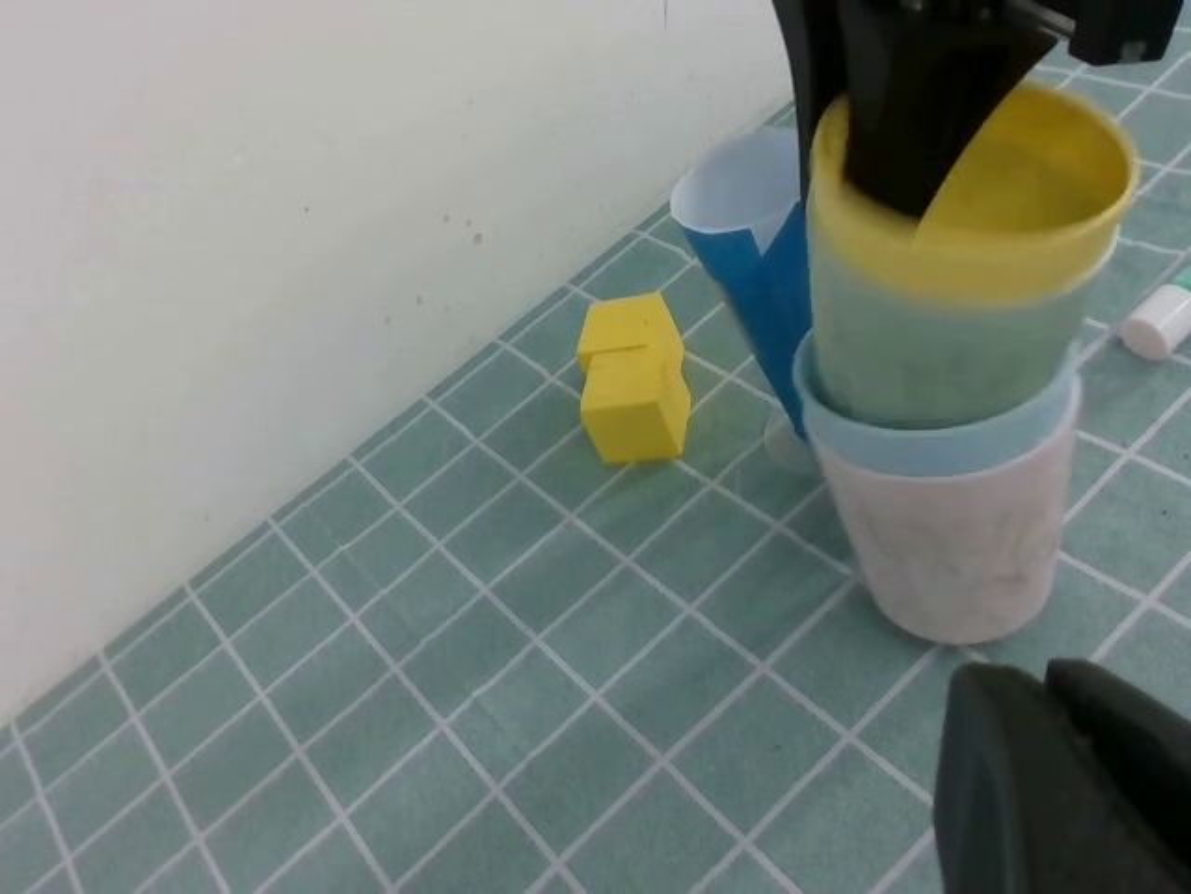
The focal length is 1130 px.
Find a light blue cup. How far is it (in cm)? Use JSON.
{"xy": [990, 442], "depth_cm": 29.5}
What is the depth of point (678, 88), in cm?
61.6
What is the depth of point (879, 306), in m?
0.271
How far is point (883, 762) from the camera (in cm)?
36.9
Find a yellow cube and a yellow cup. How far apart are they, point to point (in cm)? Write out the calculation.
Yellow cube: pixel (635, 408), depth ≈ 47.7 cm
Yellow cup: pixel (950, 311), depth ≈ 26.2 cm
Gap across the image ≈ 6.7 cm
Depth gap = 47.7 - 26.2 = 21.5 cm
Straight-line distance = sqrt(gap across the image^2 + depth gap^2) = sqrt(6.7^2 + 21.5^2) = 22.5 cm
